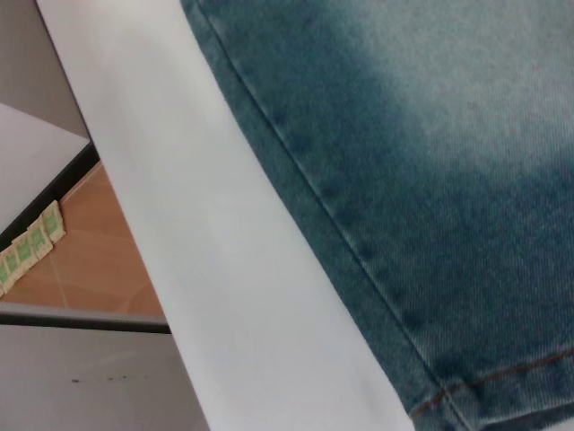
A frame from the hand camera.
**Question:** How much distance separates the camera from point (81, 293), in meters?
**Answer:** The camera is 1.223 m from point (81, 293).

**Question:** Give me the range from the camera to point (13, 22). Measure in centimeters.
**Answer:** 128.9 cm, roughly.

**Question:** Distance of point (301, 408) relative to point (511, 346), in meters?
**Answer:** 0.092 m or so.

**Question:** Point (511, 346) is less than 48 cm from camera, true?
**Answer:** yes

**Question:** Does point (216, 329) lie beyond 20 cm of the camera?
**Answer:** yes

